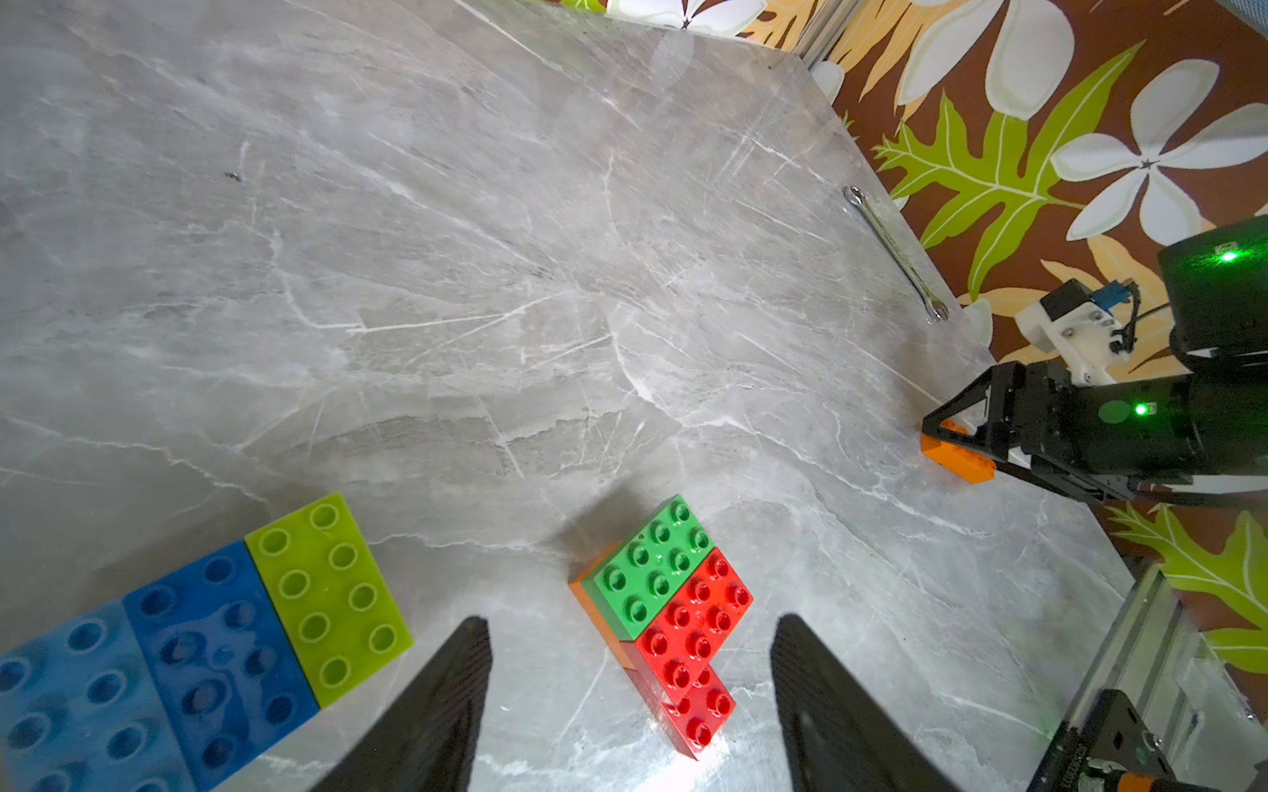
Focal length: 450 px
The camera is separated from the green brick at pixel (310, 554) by 6.5 inches.
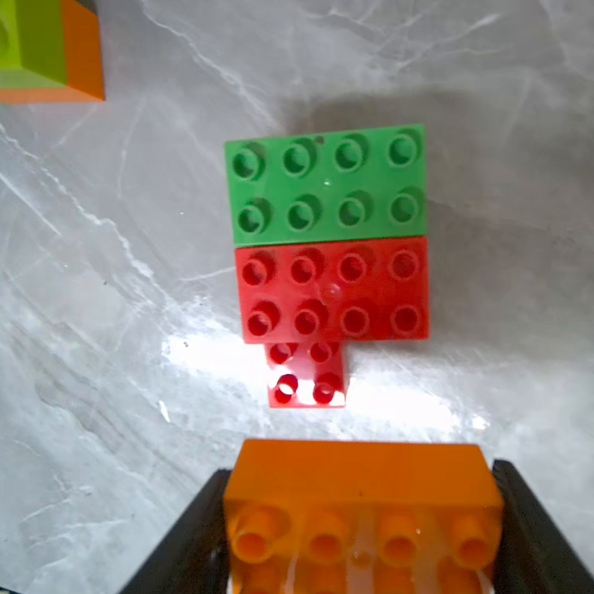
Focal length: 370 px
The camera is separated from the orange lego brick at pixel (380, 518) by 3.2 inches.
